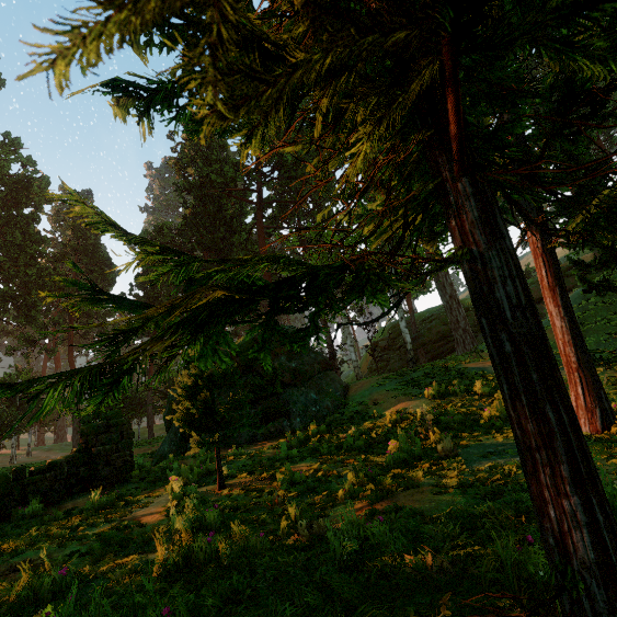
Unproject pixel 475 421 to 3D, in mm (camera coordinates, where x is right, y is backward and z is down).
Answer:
(4388, -9347, 2993)

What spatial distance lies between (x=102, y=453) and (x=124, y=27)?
12.0 meters

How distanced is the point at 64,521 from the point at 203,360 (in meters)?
7.49

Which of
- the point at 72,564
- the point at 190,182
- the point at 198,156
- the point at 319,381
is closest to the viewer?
the point at 72,564

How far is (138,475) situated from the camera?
1070cm

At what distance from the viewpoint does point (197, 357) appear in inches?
77.1

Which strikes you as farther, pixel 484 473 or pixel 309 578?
pixel 484 473

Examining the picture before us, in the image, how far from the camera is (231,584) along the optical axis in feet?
8.62

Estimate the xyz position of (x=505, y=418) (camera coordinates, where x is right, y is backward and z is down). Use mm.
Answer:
(5071, -9142, 2835)

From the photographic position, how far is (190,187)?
37.9m

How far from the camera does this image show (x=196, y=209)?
36223 mm

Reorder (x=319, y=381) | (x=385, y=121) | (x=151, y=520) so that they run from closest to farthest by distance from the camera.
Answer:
(x=385, y=121) < (x=151, y=520) < (x=319, y=381)

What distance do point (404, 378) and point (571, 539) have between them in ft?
51.4

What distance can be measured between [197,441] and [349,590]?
5312 mm

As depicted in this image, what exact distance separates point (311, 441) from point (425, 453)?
5.86 meters

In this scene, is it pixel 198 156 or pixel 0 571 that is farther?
pixel 198 156

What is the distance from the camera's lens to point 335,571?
268 cm

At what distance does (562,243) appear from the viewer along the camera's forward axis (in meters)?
7.54

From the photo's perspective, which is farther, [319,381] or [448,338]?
[448,338]

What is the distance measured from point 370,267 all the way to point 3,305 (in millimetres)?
47814

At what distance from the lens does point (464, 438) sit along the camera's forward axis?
24.7ft

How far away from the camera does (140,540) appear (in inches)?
189

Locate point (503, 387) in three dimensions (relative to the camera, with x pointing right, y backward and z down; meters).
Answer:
(0.67, -1.23, 0.27)
